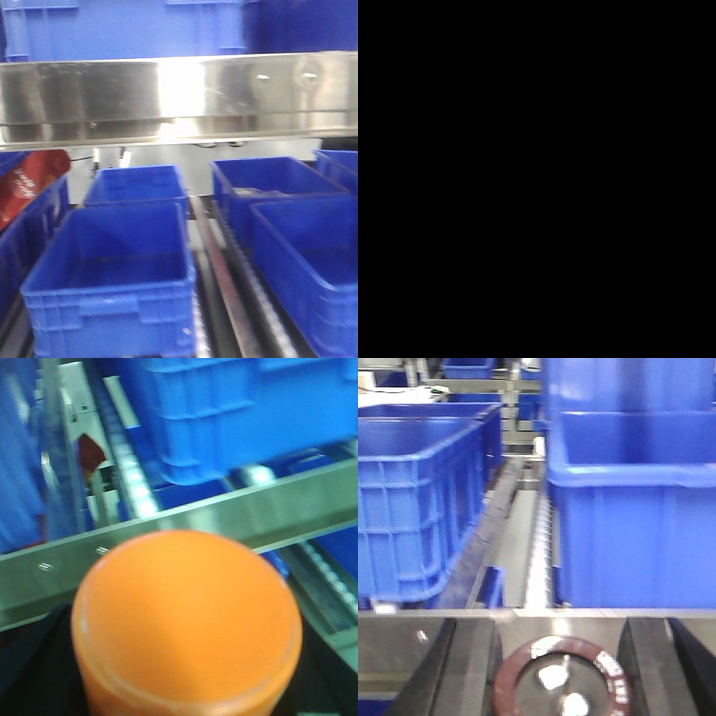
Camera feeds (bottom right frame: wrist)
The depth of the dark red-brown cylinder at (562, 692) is 9 centimetres.
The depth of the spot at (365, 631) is 46 centimetres.
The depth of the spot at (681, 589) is 48 centimetres.
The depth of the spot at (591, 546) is 46 centimetres.
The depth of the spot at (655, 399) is 85 centimetres.
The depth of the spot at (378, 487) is 48 centimetres.
